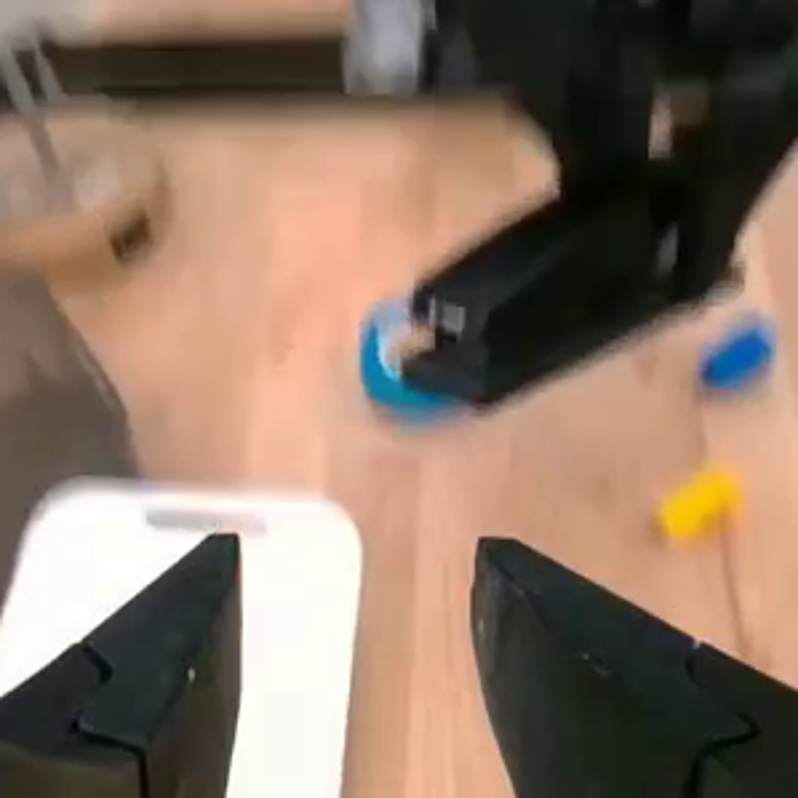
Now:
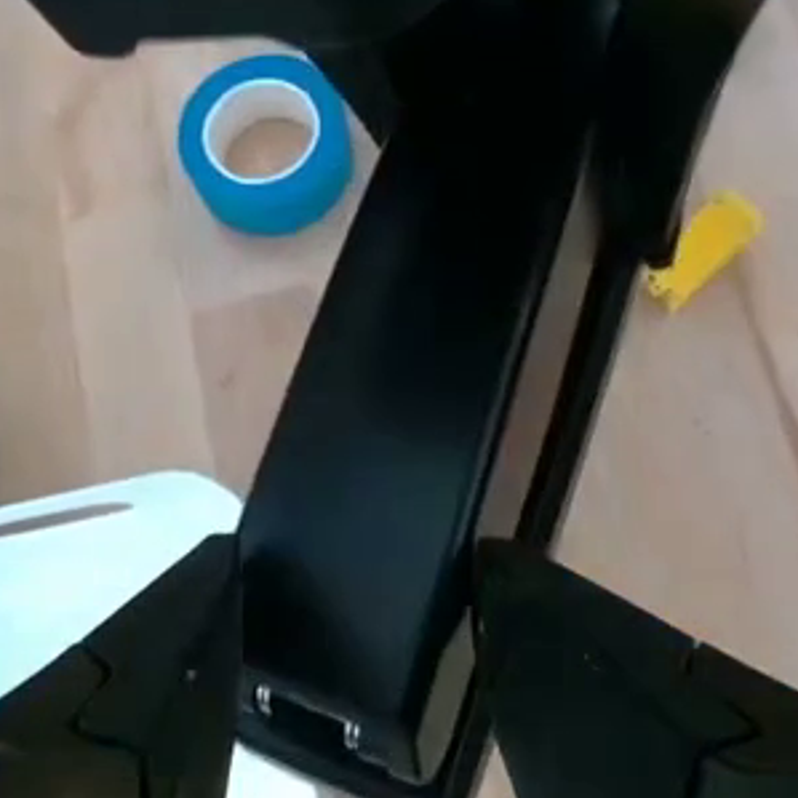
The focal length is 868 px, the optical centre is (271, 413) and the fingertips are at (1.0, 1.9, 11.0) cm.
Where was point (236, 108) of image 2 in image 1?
[397, 336]
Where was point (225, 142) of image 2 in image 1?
[386, 352]
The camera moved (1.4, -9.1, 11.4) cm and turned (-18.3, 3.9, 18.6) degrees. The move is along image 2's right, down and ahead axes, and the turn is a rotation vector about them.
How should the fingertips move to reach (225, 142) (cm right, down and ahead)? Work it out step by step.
Same point in image 1: (386, 352)
Lens distortion: small
Corrected for the turn = (386, 352) rotated by (18.3, -3.9, -18.6) degrees = (259, 35)
Disparity in y = 35 − 142 = -107 px
Pixels from centre = 35 − 413 = -378 px
Depth = (focal length × move down − pixels from centre × move ahead) / disparity = (868 × (-9.1) − (-378) × 11.4) / (-107) = (-7898.8 − (-4309.2)) / (-107) = -3589.6 / (-107) = 33.5 cm
Right of the camera = (x − centre x) × depth / focal length = (225 − 271) × 33.5 / 868 = -1.8 cm
Down from the camera = (y − centre y) × depth / focal length = (142 − 413) × 33.5 / 868 = -10.5 cm
Offset = (right, down, depth) − fingertips = (-1.8, -10.5, 33.5) − (1.0, 1.9, 11.0) = (-2.8, -12.4, 22.5) cm
Is that point where the fingertips would close? no
